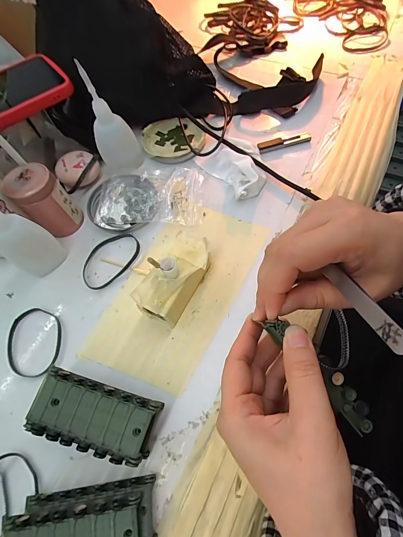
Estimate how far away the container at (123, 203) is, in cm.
33.1
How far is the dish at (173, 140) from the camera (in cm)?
37.1
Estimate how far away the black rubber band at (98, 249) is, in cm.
30.7
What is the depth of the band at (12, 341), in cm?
27.3
